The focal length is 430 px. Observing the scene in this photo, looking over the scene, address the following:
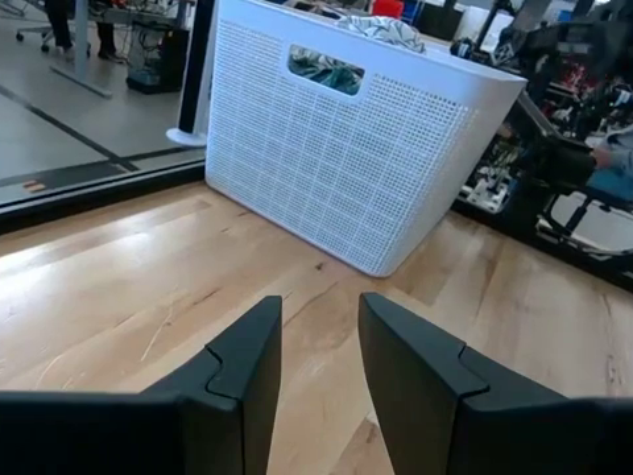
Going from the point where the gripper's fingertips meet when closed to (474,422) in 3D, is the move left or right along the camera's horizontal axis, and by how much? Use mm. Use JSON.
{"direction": "right", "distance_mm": 19}

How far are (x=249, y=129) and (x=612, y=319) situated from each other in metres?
0.511

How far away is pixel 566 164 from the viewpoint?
649mm

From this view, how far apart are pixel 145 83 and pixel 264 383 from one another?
428.2 centimetres

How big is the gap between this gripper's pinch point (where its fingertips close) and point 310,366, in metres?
0.237

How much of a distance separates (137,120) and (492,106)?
324.0cm

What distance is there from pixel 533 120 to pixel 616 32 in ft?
0.570

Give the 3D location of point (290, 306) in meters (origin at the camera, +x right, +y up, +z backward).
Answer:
(-0.024, -0.063, -0.389)

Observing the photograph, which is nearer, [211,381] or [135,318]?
[211,381]

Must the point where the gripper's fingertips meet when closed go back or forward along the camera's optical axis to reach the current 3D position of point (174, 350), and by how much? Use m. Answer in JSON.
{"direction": "forward", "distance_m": 0.197}

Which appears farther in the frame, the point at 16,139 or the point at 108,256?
the point at 16,139

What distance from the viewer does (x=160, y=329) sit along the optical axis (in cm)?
31.8

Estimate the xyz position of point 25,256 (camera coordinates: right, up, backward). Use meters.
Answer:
(-0.247, -0.016, -0.342)

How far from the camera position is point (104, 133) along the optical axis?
277.1 centimetres

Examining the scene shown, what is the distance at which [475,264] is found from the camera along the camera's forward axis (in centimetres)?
59.1

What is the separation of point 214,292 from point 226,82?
9.59 inches

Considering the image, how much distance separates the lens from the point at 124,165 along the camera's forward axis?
96.18 inches

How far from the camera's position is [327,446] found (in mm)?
277

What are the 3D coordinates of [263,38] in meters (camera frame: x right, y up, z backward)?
(-0.055, 0.201, -0.429)

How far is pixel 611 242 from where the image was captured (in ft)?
2.343

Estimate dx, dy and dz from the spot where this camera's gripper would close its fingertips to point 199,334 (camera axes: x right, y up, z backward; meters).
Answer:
(-0.093, -0.056, -0.217)

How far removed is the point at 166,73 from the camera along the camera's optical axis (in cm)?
383.8

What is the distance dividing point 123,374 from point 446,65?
33.9 centimetres

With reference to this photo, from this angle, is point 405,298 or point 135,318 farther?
point 405,298

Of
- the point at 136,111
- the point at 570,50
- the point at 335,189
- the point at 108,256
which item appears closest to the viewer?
the point at 108,256

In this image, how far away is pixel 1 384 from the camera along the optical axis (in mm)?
242

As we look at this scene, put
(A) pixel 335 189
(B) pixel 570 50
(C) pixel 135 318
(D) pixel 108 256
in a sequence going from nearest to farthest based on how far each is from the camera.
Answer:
(C) pixel 135 318
(D) pixel 108 256
(A) pixel 335 189
(B) pixel 570 50
